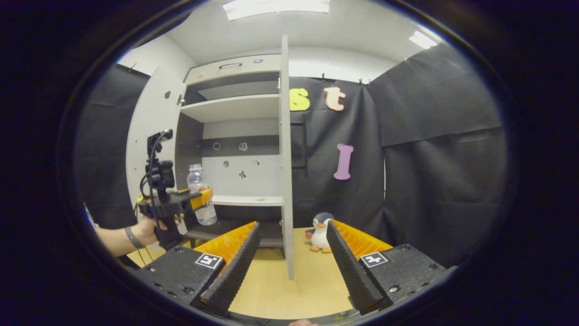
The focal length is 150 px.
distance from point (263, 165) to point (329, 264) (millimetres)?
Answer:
696 mm
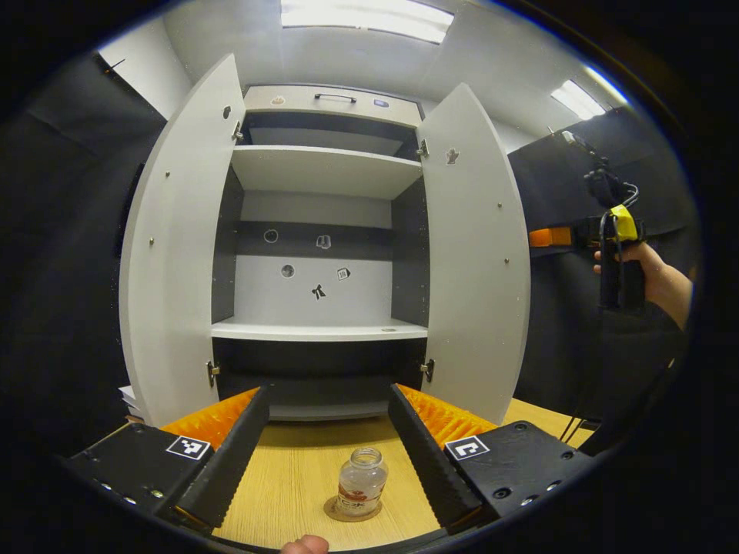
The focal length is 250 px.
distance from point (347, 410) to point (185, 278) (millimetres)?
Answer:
436 mm
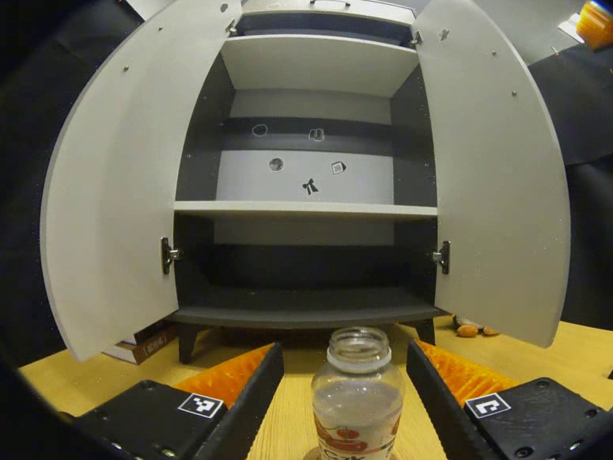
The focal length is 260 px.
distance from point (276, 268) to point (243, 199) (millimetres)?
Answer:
217 mm
